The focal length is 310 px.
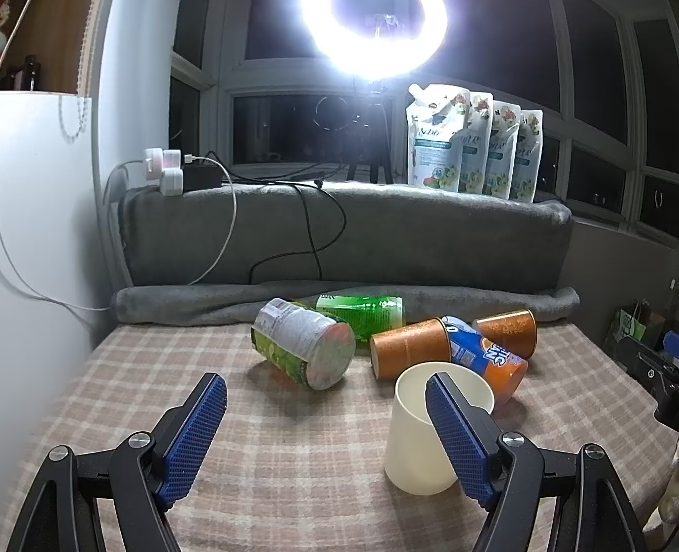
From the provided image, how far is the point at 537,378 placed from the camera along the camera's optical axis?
346 mm

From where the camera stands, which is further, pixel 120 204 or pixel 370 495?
pixel 120 204

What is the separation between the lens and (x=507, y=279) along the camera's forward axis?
517 mm

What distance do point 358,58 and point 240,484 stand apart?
623 mm

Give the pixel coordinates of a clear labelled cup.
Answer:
(302, 349)

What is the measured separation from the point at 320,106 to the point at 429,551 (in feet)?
4.252

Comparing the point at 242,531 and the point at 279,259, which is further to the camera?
the point at 279,259

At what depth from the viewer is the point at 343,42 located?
438mm

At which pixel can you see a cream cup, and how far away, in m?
(421, 443), 0.182 m

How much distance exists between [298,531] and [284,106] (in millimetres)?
1271

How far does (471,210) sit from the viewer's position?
466 mm

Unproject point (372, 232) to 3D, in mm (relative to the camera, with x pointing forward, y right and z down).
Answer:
(468, 50, -66)

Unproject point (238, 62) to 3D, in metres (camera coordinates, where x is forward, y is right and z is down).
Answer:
(0.947, -0.373, -0.827)

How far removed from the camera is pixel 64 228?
1.092ft

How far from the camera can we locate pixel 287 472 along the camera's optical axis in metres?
0.227

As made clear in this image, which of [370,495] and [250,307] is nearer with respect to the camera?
[370,495]

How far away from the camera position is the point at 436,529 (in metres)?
0.174

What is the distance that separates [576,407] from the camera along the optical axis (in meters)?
0.283

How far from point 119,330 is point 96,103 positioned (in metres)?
0.395
